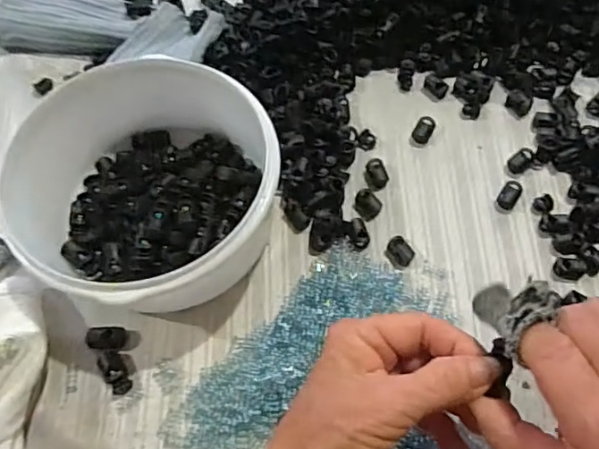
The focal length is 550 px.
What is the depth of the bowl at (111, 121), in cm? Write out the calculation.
Edges: (0, 186), (279, 186)
Real size ~ 18.3 cm
Size in pixels = 279 - 0 = 279 px
Depth = focal length * real size / size in pixels = 550 * 18.3 / 279 = 36.1 cm
